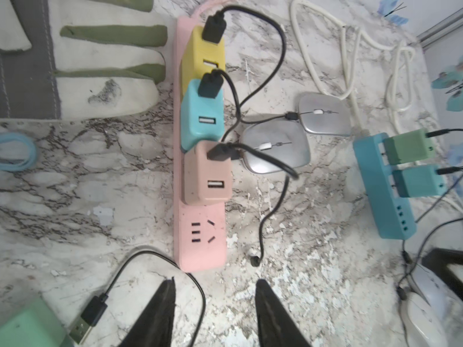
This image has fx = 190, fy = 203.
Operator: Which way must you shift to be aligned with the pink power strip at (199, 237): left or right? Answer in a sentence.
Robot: Measured against the claw, the pink power strip at (199, 237) lies left.
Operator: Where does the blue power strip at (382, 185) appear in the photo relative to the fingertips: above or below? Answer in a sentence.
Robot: The blue power strip at (382, 185) appears above the fingertips in the photo.
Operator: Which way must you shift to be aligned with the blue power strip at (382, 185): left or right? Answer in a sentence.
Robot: Measured against the claw, the blue power strip at (382, 185) lies right.
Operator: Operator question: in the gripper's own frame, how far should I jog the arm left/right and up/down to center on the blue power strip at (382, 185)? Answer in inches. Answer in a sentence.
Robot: To line the gripper up with the blue power strip at (382, 185) in its own frame, it should move 10.6 inches to the right and 2.4 inches down.
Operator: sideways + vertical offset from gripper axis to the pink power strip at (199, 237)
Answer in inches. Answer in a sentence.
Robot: Aligning the claw with the pink power strip at (199, 237) in gripper coordinates takes 0.4 inches to the left and 1.3 inches down.
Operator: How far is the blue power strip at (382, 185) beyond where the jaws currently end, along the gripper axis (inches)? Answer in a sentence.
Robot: To be level with the blue power strip at (382, 185), the gripper must still advance 8.1 inches.
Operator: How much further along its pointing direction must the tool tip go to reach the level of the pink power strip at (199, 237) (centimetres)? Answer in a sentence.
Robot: The fingertips would come level with the pink power strip at (199, 237) after a forward move of 6.6 centimetres.
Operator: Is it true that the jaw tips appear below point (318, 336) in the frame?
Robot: No.
